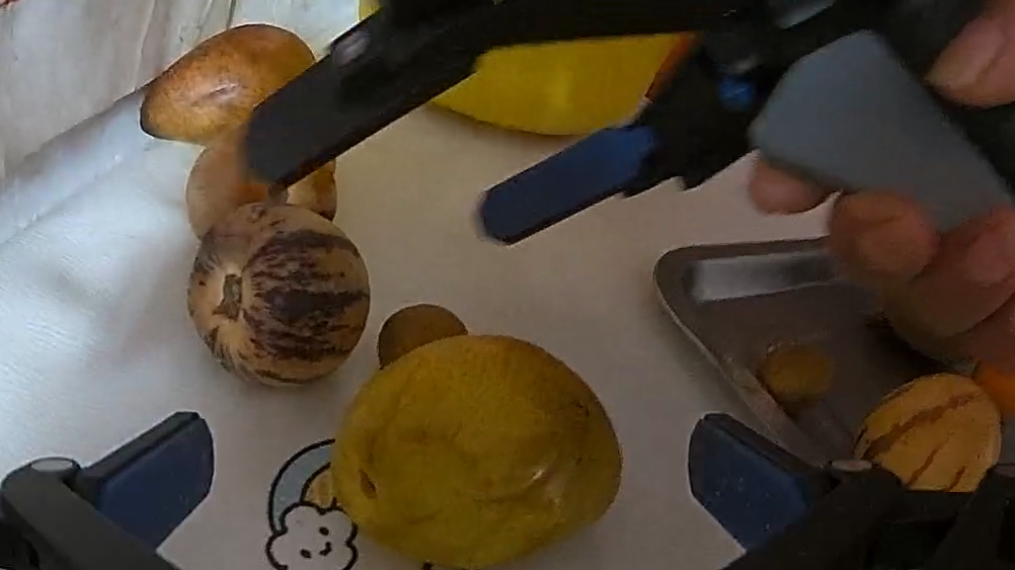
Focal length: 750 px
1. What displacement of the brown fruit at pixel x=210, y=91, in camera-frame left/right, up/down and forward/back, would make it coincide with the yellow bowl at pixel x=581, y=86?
6.1 inches right, 0.7 inches up, 3.4 inches forward
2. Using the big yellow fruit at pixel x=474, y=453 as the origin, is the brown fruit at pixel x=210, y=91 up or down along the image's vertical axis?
up
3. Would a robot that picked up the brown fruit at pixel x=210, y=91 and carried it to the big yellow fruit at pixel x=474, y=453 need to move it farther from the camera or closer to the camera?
closer
